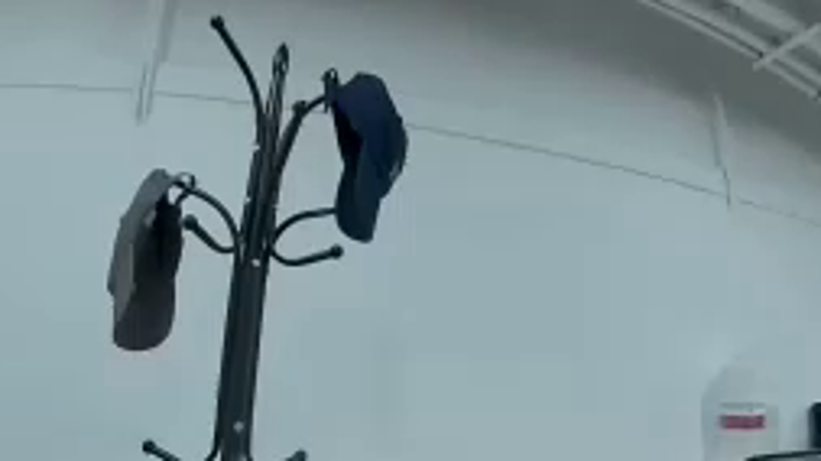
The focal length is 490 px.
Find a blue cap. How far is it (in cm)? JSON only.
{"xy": [368, 150], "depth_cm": 75.0}
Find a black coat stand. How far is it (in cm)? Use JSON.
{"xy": [248, 290], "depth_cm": 75.5}
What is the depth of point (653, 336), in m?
1.93
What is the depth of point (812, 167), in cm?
240.6
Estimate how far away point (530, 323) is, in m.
1.81
